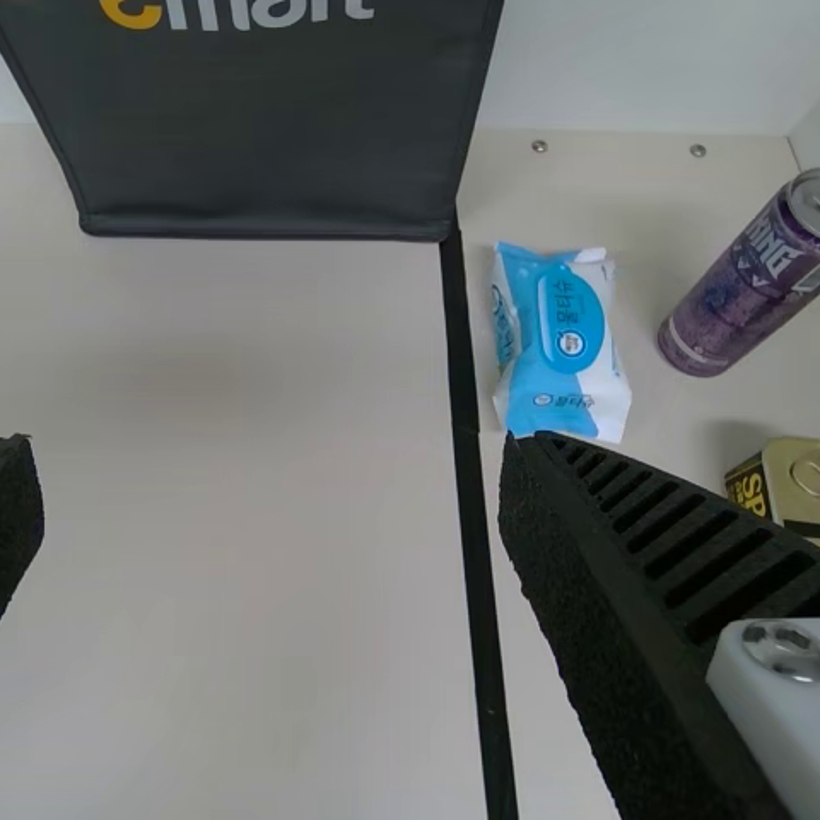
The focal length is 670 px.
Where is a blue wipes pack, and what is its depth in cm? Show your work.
Position in the image: (562, 376)
Endpoints: (498, 343), (613, 341)
Size in the image = sqrt((613 - 498)^2 + (343 - 341)^2) = 115 px
Actual size: about 7.6 cm
Depth = focal length * actual size / size in the image = 670 * 7.6 / 115 = 44.3 cm
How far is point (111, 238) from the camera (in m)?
0.537
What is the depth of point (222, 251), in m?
0.533
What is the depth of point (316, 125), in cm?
44.4
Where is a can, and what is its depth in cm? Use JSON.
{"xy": [805, 238], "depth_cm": 36.3}
